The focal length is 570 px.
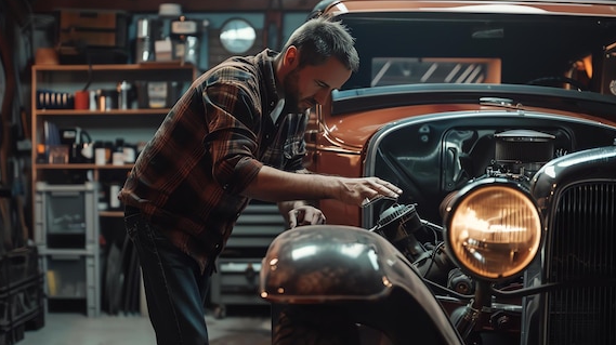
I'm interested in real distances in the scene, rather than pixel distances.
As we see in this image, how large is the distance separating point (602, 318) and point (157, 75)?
4644mm

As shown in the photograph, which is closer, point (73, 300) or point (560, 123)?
point (560, 123)

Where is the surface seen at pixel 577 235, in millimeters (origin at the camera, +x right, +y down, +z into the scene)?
(623, 145, 1325)

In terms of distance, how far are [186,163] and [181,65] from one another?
3.27 meters

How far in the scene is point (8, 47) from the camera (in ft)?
16.3

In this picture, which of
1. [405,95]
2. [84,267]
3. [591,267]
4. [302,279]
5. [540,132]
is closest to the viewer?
[302,279]

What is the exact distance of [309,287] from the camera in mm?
1084

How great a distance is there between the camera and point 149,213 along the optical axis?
178 centimetres

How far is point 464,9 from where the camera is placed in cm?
254

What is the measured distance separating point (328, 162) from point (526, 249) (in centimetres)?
127

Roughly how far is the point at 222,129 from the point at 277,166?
1.67 feet

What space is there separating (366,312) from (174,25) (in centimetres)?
425

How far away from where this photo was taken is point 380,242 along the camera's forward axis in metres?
1.22

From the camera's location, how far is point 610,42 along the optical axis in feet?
8.88

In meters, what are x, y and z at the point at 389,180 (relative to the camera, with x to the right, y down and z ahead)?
(0.32, 0.03, 2.23)

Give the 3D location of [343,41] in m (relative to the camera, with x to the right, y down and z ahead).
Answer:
(0.11, -0.39, 1.72)

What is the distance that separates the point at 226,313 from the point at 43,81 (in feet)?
9.23

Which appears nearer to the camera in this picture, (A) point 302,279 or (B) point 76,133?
(A) point 302,279

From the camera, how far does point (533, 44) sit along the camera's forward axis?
2.93 meters

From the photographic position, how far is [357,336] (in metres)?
1.15

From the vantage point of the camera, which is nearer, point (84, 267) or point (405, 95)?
point (405, 95)

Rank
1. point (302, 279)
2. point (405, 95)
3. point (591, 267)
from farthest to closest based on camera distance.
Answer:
point (405, 95) → point (591, 267) → point (302, 279)

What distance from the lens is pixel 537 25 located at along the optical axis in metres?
2.67
